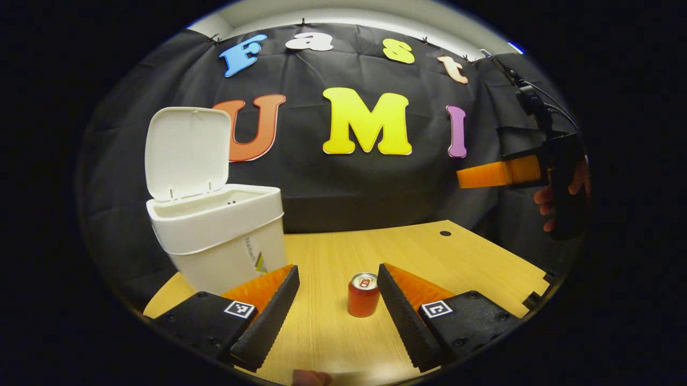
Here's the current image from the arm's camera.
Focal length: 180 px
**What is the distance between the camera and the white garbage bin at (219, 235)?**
I'd say 145 millimetres.

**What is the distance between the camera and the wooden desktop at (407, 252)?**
I'd say 496 millimetres.

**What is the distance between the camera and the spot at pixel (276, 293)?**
I'd say 90 millimetres.

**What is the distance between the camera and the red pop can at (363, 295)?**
I'd say 240 millimetres.

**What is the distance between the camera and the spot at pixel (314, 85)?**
I'd say 502 millimetres.

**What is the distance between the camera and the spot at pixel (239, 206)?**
I'd say 172 millimetres.

